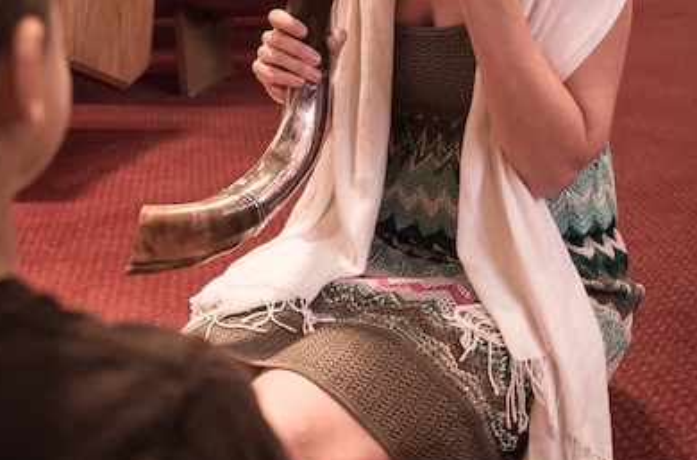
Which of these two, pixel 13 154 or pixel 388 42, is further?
pixel 388 42

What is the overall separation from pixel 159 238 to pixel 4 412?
90 cm

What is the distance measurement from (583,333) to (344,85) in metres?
0.49

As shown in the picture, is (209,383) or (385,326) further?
(385,326)

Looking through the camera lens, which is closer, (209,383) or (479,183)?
(209,383)

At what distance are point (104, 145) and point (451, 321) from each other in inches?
92.6

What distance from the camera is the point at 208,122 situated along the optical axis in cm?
384

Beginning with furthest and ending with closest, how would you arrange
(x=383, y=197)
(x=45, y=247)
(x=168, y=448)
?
(x=45, y=247), (x=383, y=197), (x=168, y=448)

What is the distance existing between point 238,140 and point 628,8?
7.06 ft

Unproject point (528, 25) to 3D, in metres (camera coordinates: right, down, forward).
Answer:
(0.22, -0.25, 1.40)

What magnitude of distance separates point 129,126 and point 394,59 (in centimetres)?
237

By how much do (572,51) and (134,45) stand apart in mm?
2276

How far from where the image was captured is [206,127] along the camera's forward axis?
148 inches

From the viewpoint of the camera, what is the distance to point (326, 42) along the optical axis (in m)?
1.56

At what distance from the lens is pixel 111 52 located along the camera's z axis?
335 centimetres

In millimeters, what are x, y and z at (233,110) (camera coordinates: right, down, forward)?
(-408, -423, 4021)

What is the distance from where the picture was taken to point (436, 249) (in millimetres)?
1591

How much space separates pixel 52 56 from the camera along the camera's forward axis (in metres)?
0.58

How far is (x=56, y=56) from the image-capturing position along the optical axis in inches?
23.2

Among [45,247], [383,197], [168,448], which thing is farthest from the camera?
[45,247]

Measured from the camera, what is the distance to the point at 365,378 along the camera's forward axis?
1374 mm

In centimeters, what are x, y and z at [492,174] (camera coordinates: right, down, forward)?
(18, -7, 148)

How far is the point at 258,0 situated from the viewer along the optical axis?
13.4 ft
